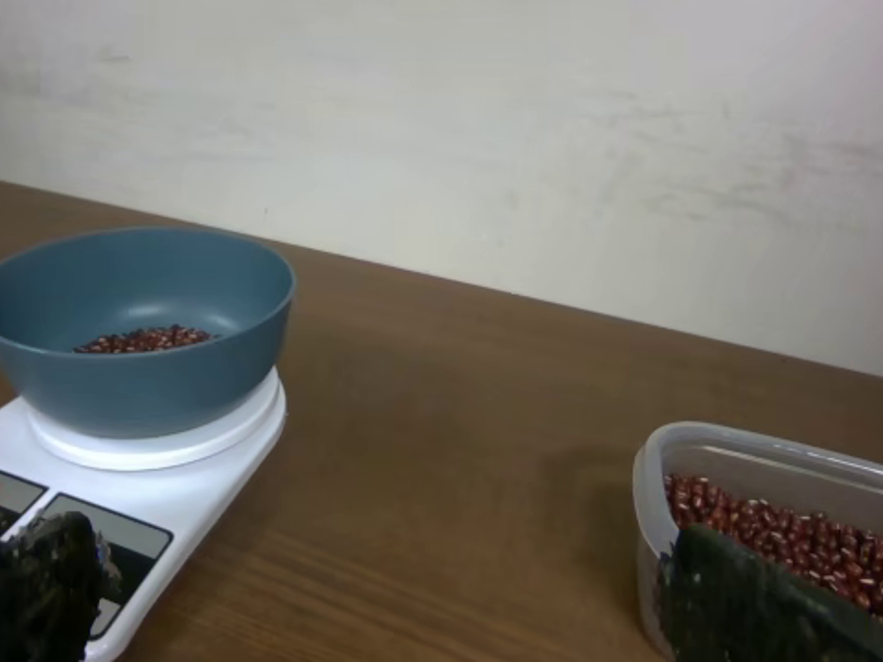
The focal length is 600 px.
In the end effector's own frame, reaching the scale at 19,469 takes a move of 19.3 cm to the left, 12.3 cm down and 17.6 cm forward.
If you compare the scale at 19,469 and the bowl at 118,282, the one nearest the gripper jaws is the scale.
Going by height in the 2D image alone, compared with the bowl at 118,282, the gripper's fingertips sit lower.
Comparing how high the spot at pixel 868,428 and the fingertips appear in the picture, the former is higher.
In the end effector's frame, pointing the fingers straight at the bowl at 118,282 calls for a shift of 18.2 cm to the left and 6.5 cm down.
